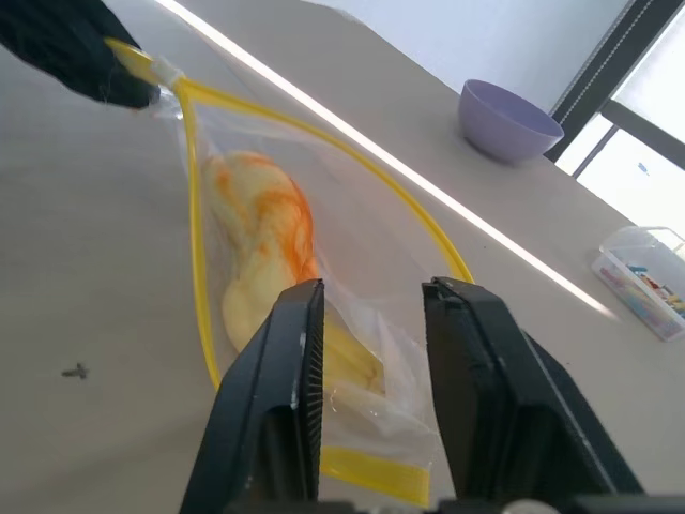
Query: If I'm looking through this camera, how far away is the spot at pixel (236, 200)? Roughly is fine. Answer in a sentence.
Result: The camera depth at the spot at pixel (236, 200) is 18 cm.
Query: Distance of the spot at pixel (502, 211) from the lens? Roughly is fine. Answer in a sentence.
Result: The spot at pixel (502, 211) has a depth from the camera of 42 cm.
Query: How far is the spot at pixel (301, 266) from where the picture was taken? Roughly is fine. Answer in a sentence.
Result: Relative to the camera, the spot at pixel (301, 266) sits at a depth of 18 cm.
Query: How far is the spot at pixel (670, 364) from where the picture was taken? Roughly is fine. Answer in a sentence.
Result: The estimated depth of the spot at pixel (670, 364) from the camera is 33 cm.
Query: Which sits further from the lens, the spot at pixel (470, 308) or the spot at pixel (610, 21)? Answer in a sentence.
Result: Checking the spot at pixel (610, 21) against the spot at pixel (470, 308), the farther from the camera turns out to be the spot at pixel (610, 21).
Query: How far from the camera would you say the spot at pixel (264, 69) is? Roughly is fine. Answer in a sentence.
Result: The spot at pixel (264, 69) lies at roughly 46 cm from the camera.
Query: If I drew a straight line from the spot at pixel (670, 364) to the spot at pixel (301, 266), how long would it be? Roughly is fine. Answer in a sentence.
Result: The distance from the spot at pixel (670, 364) to the spot at pixel (301, 266) is 33 cm.
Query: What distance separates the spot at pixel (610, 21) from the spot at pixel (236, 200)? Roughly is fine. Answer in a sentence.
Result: The Euclidean distance from the spot at pixel (610, 21) to the spot at pixel (236, 200) measures 84 cm.
